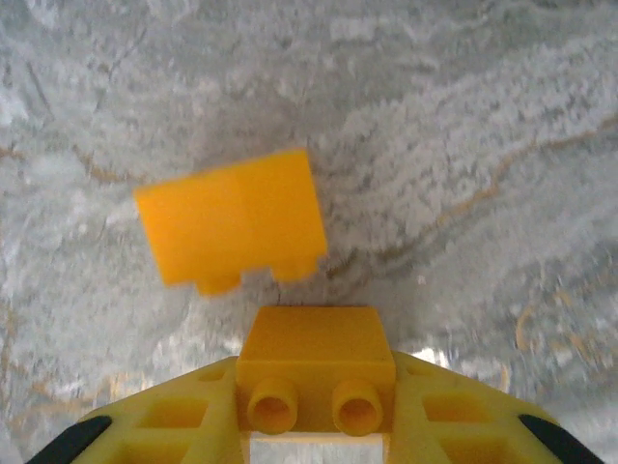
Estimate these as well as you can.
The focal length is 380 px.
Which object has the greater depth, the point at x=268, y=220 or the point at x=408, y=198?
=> I think the point at x=408, y=198.
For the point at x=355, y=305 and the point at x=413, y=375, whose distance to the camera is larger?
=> The point at x=355, y=305, I'd say.
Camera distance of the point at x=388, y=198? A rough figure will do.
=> Maybe 4 inches.
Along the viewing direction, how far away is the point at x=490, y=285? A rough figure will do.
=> That's 4 inches.
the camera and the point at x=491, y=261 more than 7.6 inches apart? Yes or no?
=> no
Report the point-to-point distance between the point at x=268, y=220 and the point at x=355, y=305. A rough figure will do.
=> I get 2 inches.
